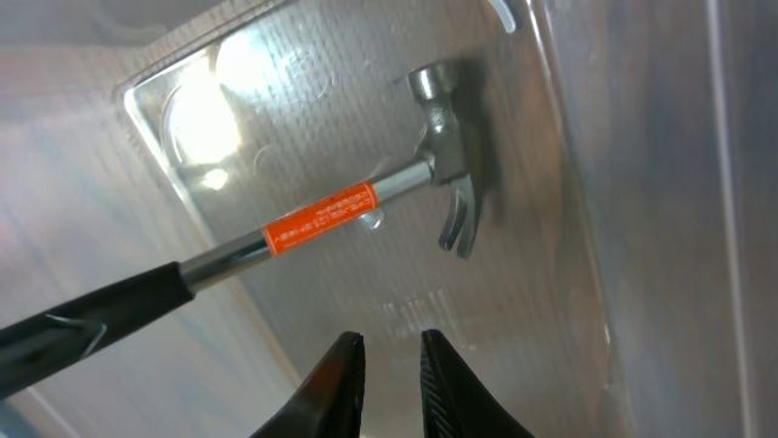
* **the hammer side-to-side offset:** 8 centimetres to the left
